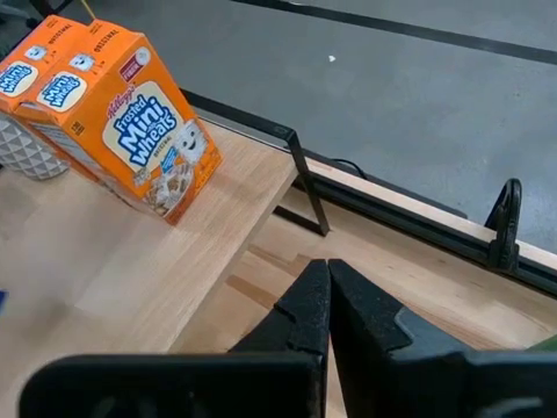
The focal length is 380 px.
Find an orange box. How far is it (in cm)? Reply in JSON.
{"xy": [106, 105], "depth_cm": 18.5}
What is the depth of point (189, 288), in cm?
26.5
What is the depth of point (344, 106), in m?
1.624
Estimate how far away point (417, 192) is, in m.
1.351
